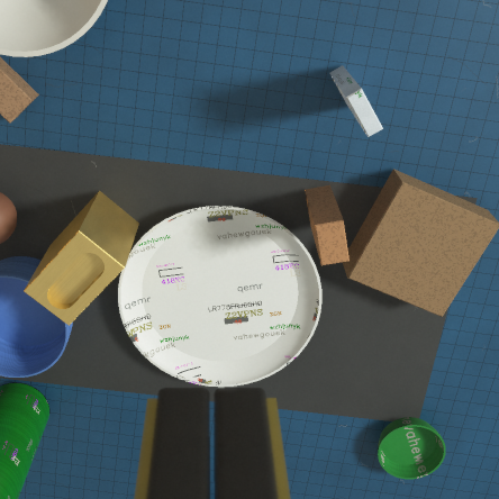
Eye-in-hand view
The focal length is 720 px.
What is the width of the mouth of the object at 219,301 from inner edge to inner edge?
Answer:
approx. 156 mm
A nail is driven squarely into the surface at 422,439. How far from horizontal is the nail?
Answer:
approx. 90°
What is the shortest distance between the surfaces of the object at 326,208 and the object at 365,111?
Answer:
approx. 60 mm
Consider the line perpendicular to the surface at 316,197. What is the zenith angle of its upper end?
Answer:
approx. 90°
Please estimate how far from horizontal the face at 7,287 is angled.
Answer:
approx. 0°
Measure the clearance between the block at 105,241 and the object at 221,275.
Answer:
approx. 6 mm
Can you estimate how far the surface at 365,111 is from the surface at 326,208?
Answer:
approx. 86 mm
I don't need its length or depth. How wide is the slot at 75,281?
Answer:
approx. 20 mm
